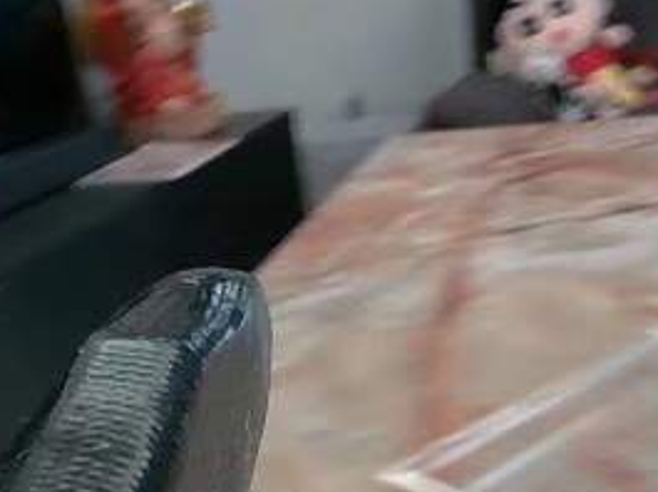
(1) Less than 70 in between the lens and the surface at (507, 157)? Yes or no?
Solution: Yes
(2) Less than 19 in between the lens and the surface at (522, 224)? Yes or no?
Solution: No
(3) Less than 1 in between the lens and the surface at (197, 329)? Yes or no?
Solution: No
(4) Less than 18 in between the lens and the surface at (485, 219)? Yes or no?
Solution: No
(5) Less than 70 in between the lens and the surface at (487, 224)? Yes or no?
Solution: Yes
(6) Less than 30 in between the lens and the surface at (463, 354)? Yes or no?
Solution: Yes
